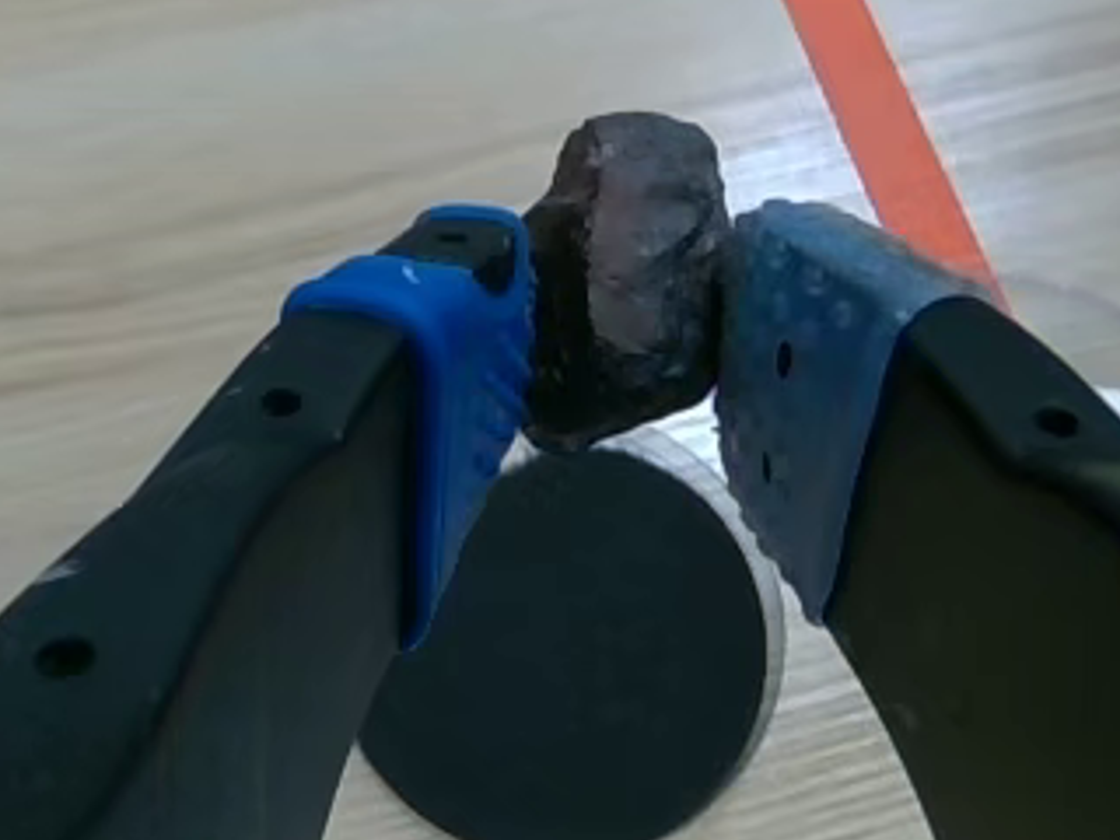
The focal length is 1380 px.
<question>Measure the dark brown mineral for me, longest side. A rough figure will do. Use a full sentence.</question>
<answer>The span of the dark brown mineral along its longest direction is 32 millimetres.</answer>
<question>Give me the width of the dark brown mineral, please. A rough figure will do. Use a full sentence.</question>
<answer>The physical width of the dark brown mineral comes out to 18 millimetres.</answer>
